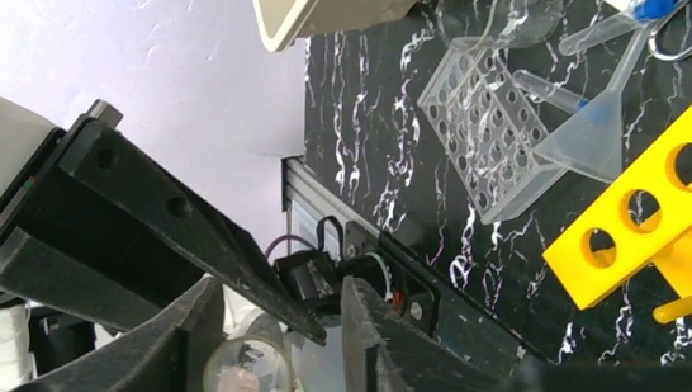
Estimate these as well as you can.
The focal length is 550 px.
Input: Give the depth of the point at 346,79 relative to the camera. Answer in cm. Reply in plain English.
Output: The point at 346,79 appears at a camera distance of 70 cm.
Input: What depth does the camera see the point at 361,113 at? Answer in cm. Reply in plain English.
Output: From the viewpoint of this photo, the point at 361,113 is 67 cm away.
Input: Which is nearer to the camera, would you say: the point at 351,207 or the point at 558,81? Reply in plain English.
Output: Of the point at 558,81 and the point at 351,207, the one nearer the lens is the point at 558,81.
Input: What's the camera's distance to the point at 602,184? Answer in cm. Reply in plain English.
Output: The distance from the camera to the point at 602,184 is 39 cm.
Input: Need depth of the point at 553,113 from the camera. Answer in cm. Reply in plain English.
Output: The range from the camera to the point at 553,113 is 42 cm.
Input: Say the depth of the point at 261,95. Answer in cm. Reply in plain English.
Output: From where the picture was taken, the point at 261,95 is about 85 cm away.
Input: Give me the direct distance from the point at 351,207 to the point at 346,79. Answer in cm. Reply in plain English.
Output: A string stretched from the point at 351,207 to the point at 346,79 would measure 17 cm.
